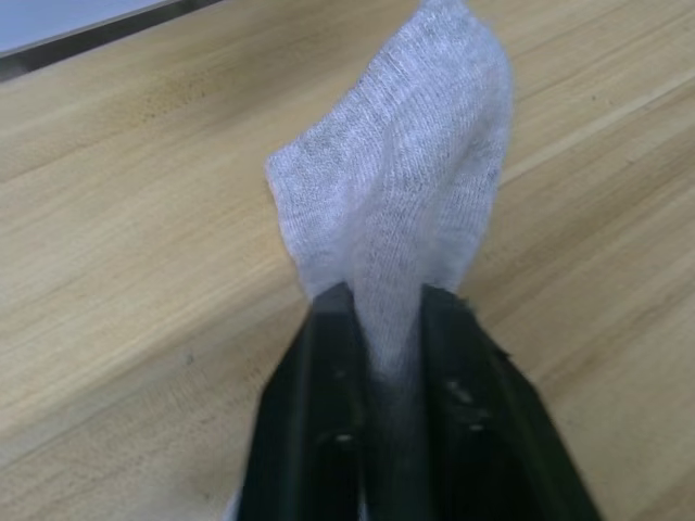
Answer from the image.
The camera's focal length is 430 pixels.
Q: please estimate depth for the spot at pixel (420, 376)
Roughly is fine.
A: Roughly 0.07 m.
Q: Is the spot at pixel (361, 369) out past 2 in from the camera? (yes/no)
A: Yes.
